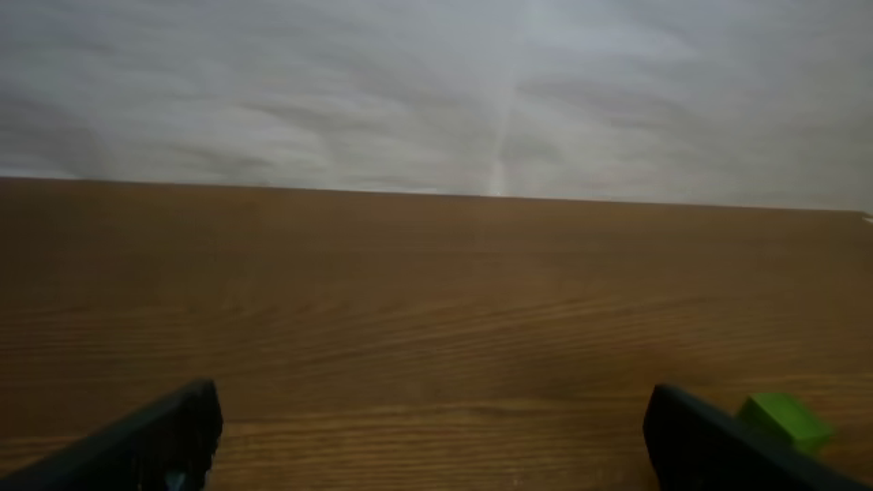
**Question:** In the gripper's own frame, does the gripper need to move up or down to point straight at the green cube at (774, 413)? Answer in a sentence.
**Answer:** For pointing at the green cube at (774, 413), the required vertical shift in gripper coordinates is down.

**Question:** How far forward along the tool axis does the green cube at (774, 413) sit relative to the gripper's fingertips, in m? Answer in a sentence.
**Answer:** Along where the gripper points, the separation between its tips and the green cube at (774, 413) is 0.161 metres.

